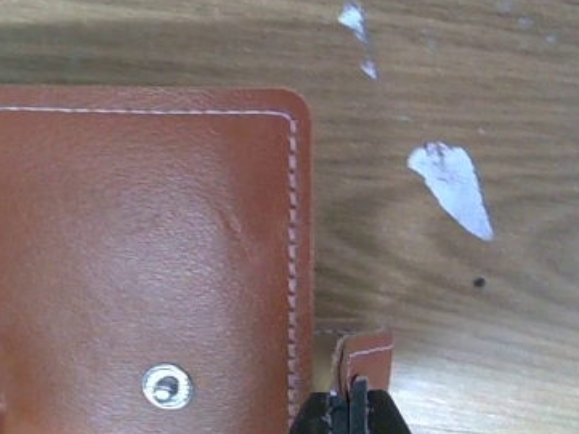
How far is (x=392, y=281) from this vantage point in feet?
0.413

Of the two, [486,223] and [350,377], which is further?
[486,223]

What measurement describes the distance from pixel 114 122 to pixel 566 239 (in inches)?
3.45

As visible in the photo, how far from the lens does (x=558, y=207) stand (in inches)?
4.71

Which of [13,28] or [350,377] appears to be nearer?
[350,377]

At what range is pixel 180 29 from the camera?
0.398 feet

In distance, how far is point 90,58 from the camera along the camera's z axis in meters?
0.124

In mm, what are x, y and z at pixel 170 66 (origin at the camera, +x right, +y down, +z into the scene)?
(-23, -29, 123)

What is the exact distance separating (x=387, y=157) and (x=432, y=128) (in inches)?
0.40

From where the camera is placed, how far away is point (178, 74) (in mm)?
123

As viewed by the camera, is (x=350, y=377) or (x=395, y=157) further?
(x=395, y=157)

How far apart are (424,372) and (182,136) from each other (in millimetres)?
68

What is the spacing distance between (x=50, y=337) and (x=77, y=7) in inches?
2.44

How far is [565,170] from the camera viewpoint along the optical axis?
11.8 centimetres

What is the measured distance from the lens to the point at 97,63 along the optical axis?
0.408ft

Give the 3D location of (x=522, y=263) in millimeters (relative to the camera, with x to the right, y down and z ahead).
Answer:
(47, 9, 122)

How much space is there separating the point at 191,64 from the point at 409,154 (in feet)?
0.149

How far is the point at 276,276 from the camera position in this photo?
0.108m

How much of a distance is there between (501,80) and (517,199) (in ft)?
0.076

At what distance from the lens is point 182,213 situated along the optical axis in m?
0.108

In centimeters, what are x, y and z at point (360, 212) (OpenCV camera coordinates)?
(1.4, -0.1, 12.4)
